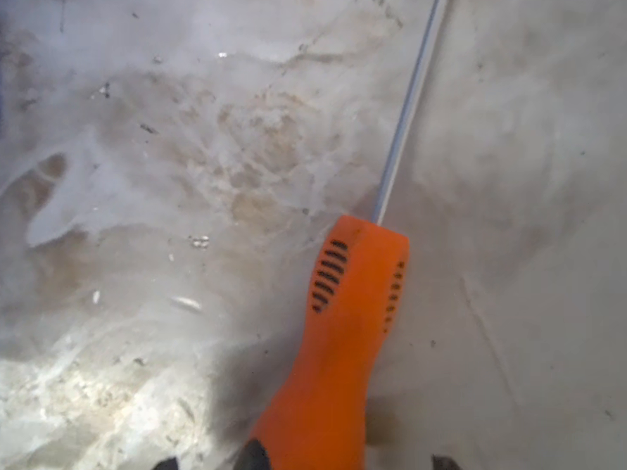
**Question:** Say the depth of the point at (x=595, y=62). [mm] Return JSON.
**Answer:** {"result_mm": 99}

**Question:** Is the point at (x=340, y=428) more distant from the camera than 210 millimetres? Return JSON.
**Answer:** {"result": false}

**Question:** Between the point at (x=221, y=10) and the point at (x=164, y=283), how far is it in mm? Return JSON.
**Answer:** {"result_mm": 59}

**Question:** How far away does the point at (x=578, y=463) sit from the point where this was shot in mm? Return JSON.
**Answer:** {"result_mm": 108}

**Question:** Taking depth into account, what's the distance between the point at (x=578, y=463) and the point at (x=441, y=276) in mm? Return JSON.
**Answer:** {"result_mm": 50}

